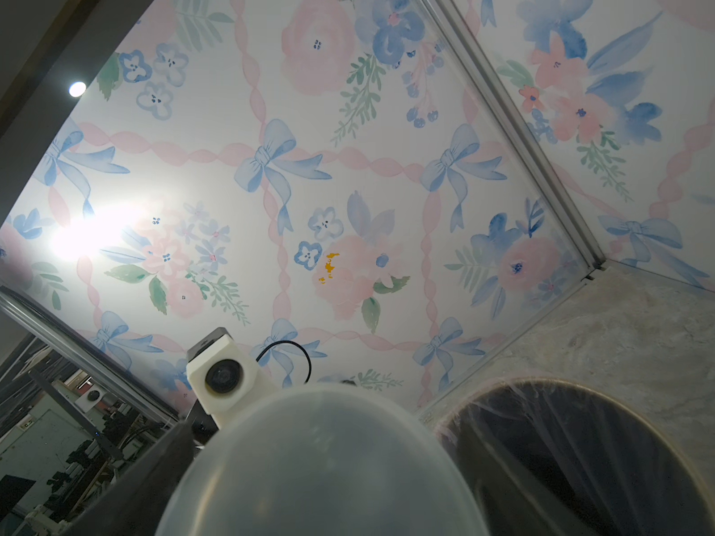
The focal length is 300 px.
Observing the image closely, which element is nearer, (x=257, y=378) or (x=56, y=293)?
(x=257, y=378)

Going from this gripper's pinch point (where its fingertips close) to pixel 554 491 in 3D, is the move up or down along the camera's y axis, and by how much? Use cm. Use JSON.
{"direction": "down", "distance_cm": 20.7}

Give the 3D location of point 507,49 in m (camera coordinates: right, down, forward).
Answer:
(0.251, -0.343, 0.528)

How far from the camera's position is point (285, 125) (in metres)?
0.566

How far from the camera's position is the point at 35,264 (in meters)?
0.577

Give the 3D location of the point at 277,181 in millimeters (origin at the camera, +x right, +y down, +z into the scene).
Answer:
(-163, -161, 590)

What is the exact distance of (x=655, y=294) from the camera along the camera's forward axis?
1.932 feet

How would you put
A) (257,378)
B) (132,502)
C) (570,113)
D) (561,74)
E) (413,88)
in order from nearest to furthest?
(132,502) → (257,378) → (561,74) → (570,113) → (413,88)

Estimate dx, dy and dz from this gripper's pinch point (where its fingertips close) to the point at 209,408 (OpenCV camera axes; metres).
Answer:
(-0.079, 0.025, 0.073)

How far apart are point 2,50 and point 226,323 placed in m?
1.804

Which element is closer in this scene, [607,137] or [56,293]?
[607,137]

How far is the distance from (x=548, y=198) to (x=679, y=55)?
0.339 m

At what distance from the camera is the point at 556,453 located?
35.4 cm

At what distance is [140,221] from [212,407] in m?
0.554

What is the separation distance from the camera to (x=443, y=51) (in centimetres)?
59.1

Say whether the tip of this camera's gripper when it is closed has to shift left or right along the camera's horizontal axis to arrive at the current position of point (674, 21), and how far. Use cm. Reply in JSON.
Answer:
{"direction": "right", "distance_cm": 33.8}

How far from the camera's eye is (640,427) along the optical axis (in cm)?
25.7

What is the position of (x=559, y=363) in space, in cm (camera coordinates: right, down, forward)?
(38.8, 17.3, 61.4)

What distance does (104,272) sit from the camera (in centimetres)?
59.4

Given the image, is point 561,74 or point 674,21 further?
point 561,74

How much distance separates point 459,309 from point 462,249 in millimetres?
140

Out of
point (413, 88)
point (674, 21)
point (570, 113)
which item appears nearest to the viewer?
point (674, 21)

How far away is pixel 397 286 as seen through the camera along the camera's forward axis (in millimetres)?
708

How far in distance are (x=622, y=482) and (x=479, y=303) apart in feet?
1.539

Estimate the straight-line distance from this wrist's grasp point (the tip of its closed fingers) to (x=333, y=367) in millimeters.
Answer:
675

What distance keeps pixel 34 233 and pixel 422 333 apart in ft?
2.828

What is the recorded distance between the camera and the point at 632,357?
0.541m
